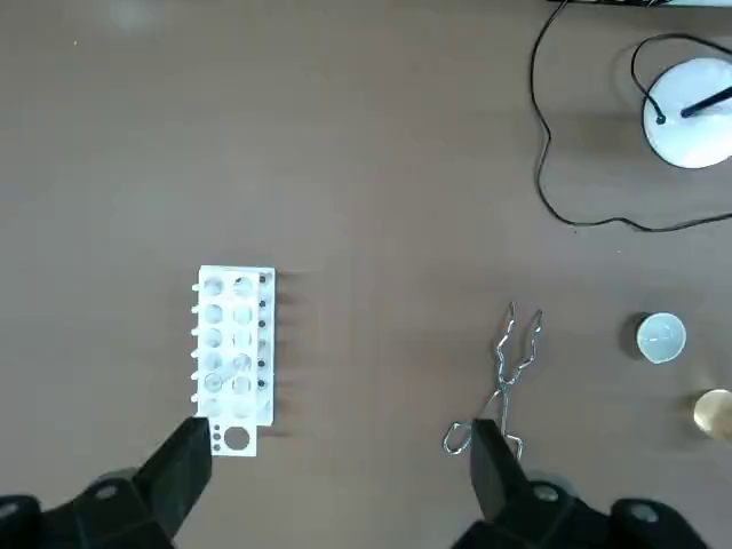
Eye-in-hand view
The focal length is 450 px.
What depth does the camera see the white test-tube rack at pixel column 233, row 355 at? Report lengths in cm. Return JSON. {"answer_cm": 51.8}
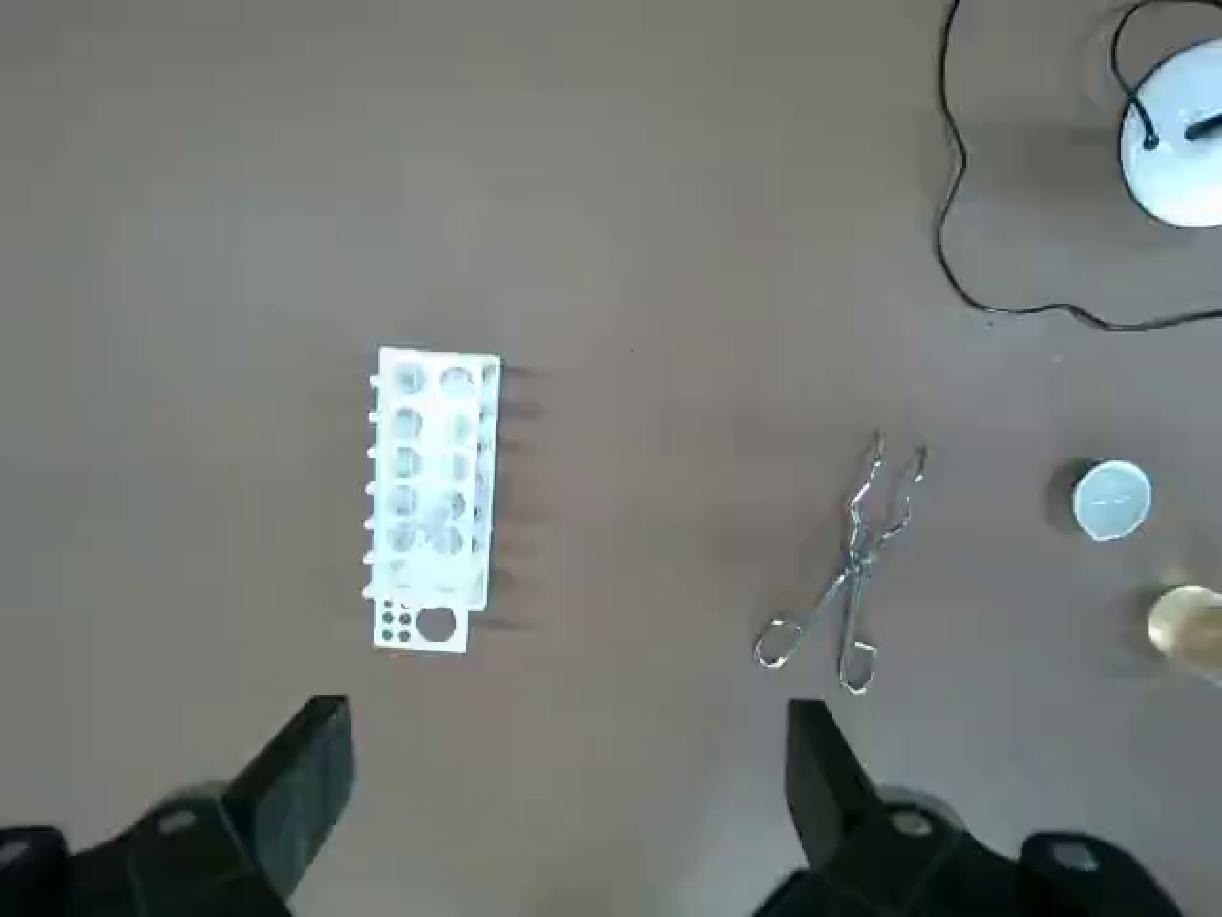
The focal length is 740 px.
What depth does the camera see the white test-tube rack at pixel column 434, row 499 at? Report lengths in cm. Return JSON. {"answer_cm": 54.0}
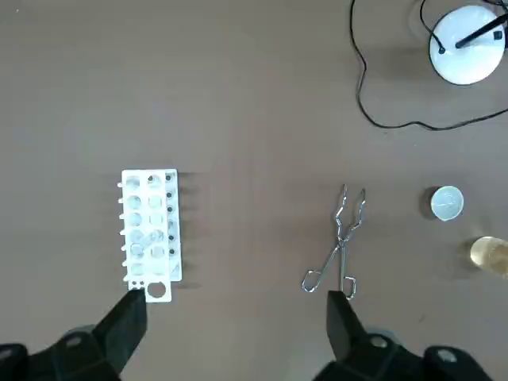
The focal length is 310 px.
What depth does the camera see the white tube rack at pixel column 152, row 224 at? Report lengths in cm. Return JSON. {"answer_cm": 50.4}
